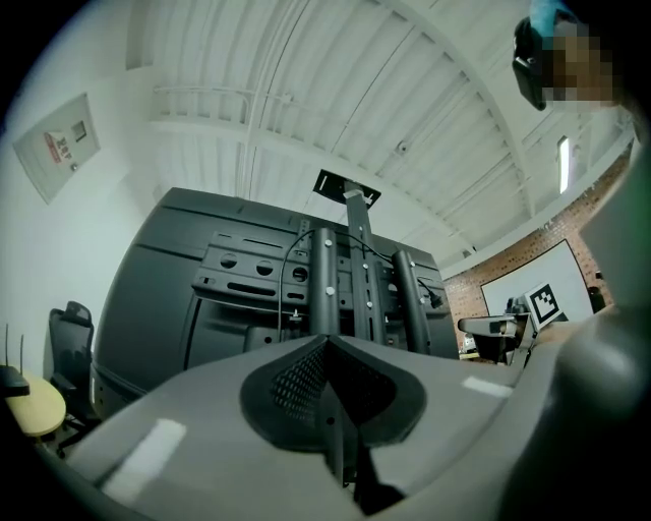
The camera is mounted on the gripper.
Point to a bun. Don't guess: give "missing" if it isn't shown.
missing
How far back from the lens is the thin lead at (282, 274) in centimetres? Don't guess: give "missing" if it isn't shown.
It's 26.1 cm away.
